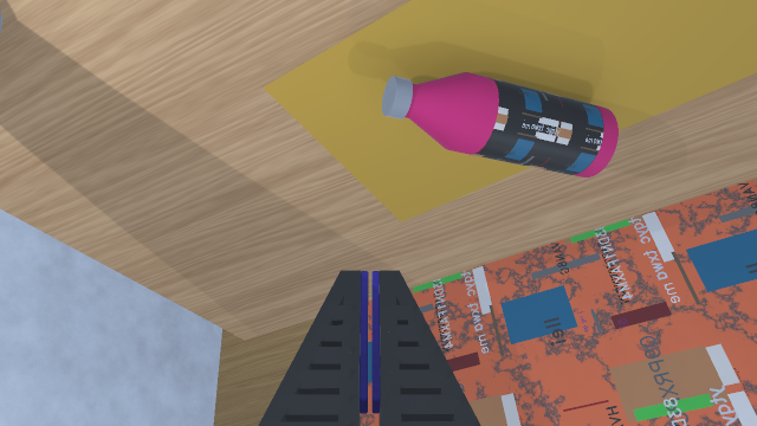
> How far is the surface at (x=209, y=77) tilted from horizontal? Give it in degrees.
0
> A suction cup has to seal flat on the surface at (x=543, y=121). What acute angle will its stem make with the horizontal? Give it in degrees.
38
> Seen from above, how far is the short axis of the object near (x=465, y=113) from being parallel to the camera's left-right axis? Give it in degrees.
66
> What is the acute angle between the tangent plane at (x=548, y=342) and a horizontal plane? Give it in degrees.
90
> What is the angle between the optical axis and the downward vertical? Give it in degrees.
53
